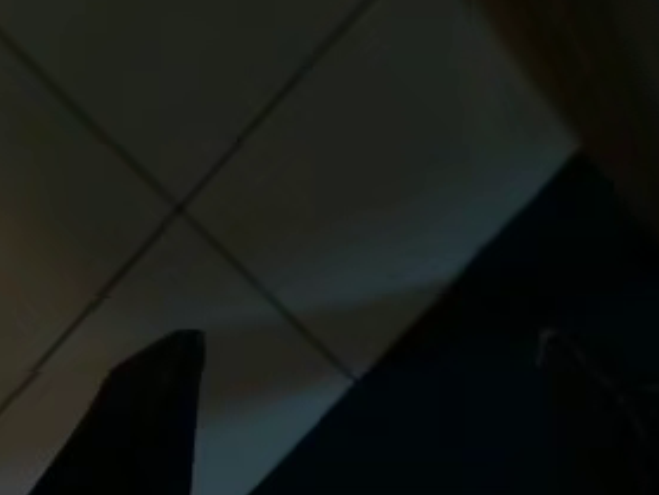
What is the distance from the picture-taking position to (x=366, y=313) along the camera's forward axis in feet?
1.967

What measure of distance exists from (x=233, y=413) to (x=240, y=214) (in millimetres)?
130

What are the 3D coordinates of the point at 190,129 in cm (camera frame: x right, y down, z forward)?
(-9.6, -8.2, 67.1)

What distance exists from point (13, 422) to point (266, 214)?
0.737ft

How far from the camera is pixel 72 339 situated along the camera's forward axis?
25.66 inches

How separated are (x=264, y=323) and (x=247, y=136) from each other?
129mm

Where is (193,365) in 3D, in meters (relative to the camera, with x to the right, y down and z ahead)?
(-0.014, 0.013, 0.102)

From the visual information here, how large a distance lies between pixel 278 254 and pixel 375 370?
9.8 centimetres

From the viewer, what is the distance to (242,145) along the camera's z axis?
0.652 m

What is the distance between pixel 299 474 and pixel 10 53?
0.401 metres

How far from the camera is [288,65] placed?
2.151 feet

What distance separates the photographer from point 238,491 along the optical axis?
0.600 meters

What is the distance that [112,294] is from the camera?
650mm

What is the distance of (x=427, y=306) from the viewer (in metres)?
0.593

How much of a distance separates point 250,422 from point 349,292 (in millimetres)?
103

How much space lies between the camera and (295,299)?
0.615 m

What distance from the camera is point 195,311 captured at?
630 mm

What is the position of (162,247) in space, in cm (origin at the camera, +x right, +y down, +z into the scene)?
(-11.2, 0.0, 64.9)
